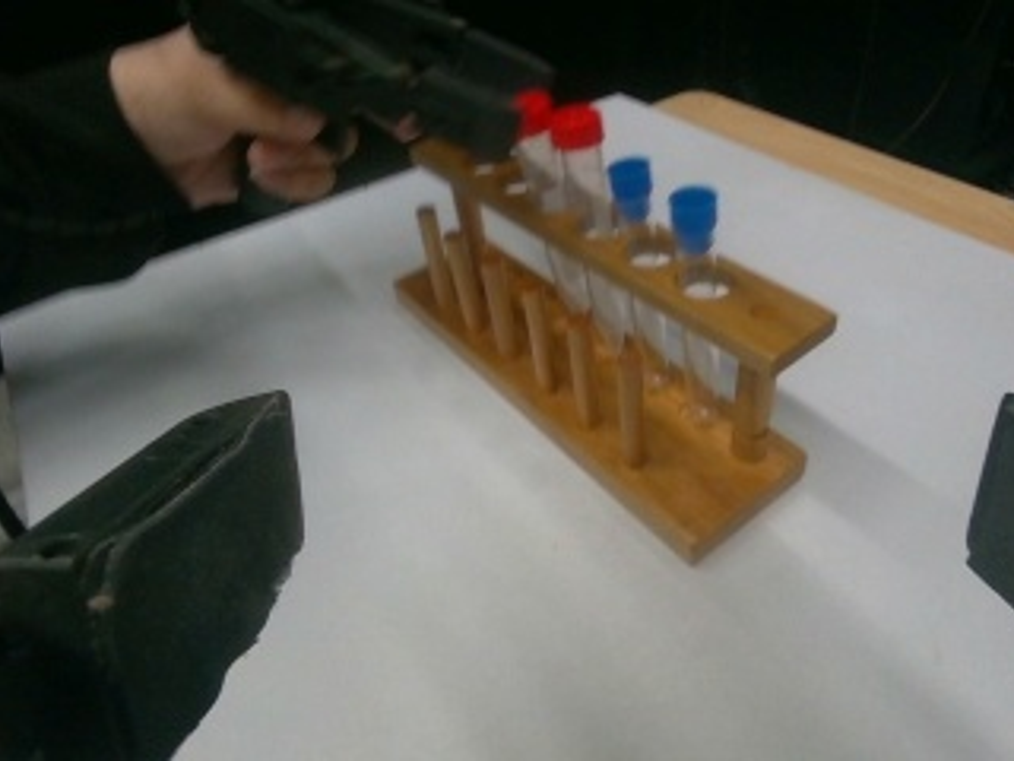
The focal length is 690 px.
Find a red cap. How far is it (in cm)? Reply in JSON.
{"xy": [575, 122], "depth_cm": 26.0}
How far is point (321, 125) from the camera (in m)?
0.294
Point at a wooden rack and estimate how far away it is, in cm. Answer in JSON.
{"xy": [692, 470], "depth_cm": 28.0}
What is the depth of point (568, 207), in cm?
29.4
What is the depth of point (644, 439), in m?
0.277
